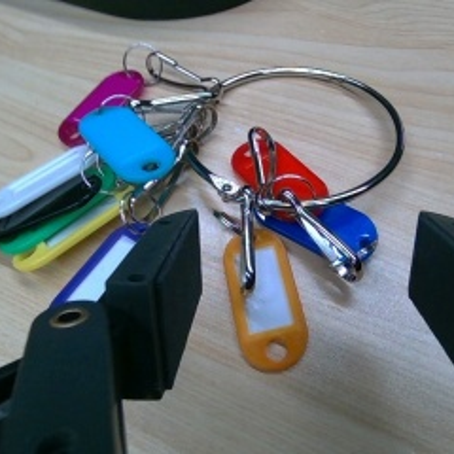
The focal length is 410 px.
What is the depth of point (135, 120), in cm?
15.5
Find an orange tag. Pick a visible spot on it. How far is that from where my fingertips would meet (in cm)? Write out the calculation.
Where the fingertips would meet: at (306, 250), depth ≈ 11.2 cm
Orange tag: at (267, 309), depth ≈ 13.1 cm
Forward = object depth − fingertip depth = 13.1 − 11.2 = 1.9 cm
Right of the fingertips ≈ -1.1 cm
Down from the fingertips ≈ 2.0 cm
Total distance = √(forward² + right² + down²) = √(1.9² + (-1.1)² + 2.0²) = 3.0 cm
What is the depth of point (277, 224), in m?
0.144
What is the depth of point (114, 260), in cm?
13.7
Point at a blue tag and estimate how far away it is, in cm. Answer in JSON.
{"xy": [125, 142], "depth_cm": 14.7}
